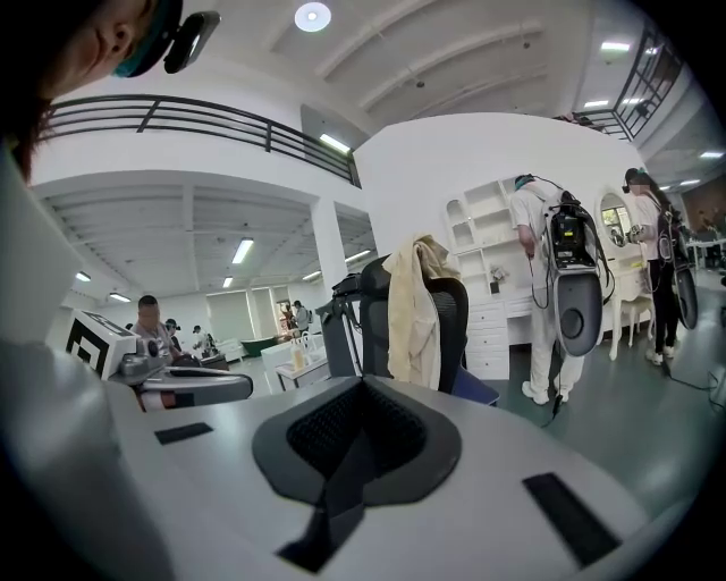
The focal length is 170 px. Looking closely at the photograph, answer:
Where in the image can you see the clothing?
(414, 313)

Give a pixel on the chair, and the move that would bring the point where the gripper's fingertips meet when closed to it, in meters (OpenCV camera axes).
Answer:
(456, 322), offset (0.226, 0.027, 0.272)

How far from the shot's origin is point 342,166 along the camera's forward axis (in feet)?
9.050

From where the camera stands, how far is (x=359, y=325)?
118.8 centimetres

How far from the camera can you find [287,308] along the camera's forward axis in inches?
197.36

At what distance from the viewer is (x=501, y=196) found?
1483 millimetres

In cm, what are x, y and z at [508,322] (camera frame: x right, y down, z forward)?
(161.4, 37.7, 157.8)

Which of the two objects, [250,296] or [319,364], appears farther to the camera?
[250,296]

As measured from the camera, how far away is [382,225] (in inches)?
99.87

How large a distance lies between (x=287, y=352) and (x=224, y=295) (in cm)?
326.5

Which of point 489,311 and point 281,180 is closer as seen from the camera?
point 489,311

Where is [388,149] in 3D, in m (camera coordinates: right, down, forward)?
(0.381, -2.275, 2.316)

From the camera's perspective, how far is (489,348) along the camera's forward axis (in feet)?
4.211

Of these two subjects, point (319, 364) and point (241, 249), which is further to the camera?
point (241, 249)

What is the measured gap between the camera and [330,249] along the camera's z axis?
1.958 m

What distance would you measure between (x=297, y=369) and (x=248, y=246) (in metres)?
2.305

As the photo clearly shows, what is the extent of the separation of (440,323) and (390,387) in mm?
356

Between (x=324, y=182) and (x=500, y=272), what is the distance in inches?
96.18

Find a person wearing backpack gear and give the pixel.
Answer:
(542, 267)

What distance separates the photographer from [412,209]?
86.64 inches
